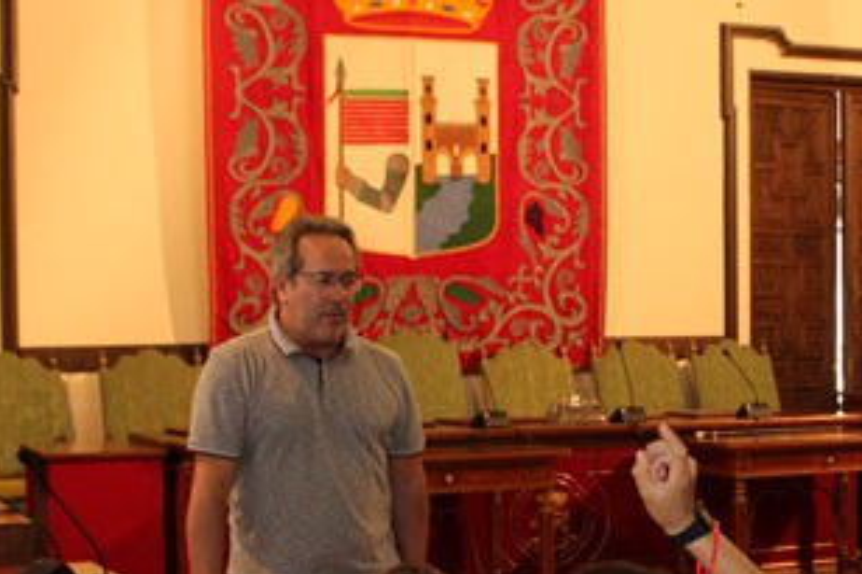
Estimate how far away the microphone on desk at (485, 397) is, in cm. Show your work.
Edges: (472, 376), (501, 427)
True span ≈ 27.6 cm
Span in the image = √((501 − 472)² + (427 − 376)²) = 59 px
Focal length ≈ 2010 px
Distance = focal length × true span / span in the image = 2010 × 27.6 / 59 = 940.3 cm
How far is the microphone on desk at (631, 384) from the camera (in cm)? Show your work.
Edges: (629, 339), (635, 417)
True span ≈ 37.7 cm
Span in the image = √((635 − 629)² + (417 − 339)²) = 78 px
Distance = focal length × true span / span in the image = 2010 × 37.7 / 78 = 971.5 cm
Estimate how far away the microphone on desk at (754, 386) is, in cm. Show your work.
Edges: (740, 343), (764, 415)
True span ≈ 39.3 cm
Span in the image = √((764 − 740)² + (415 − 343)²) = 76 px
Distance = focal length × true span / span in the image = 2010 × 39.3 / 76 = 1039.4 cm
